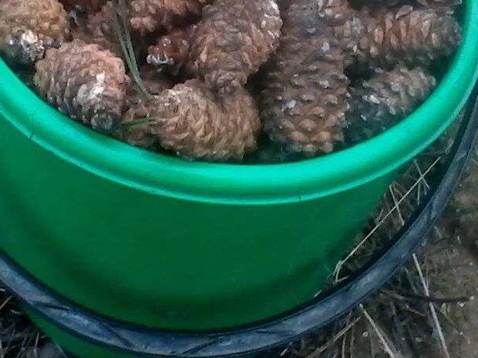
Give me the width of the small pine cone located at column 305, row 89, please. About 4.2 centimeters, judging by the image.
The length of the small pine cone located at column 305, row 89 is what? It comes to about 7.0 centimeters.
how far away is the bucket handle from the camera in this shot Depth: 72.6 centimeters.
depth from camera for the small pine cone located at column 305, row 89 63.8 centimeters or so.
